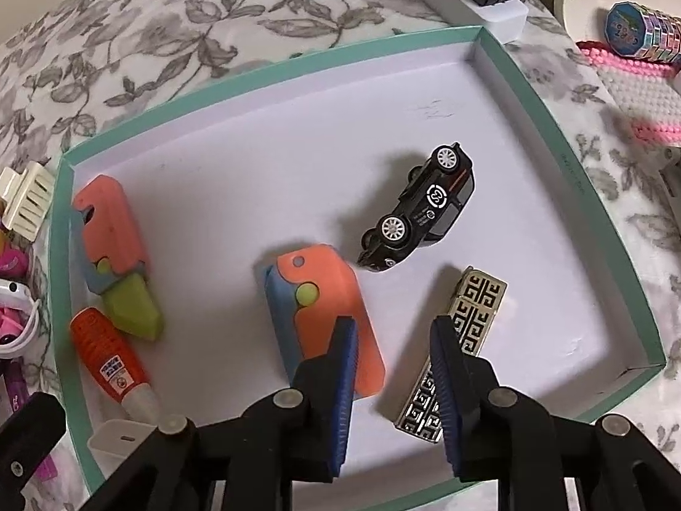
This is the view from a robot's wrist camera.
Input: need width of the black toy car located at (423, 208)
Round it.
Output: 3cm
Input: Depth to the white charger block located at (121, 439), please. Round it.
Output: 11cm
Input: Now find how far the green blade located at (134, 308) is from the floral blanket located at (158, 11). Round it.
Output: 28cm
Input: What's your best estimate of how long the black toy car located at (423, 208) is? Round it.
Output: 7cm
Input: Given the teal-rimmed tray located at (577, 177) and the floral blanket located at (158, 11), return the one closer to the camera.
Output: The teal-rimmed tray
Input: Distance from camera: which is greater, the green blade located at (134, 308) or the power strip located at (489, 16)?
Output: The power strip
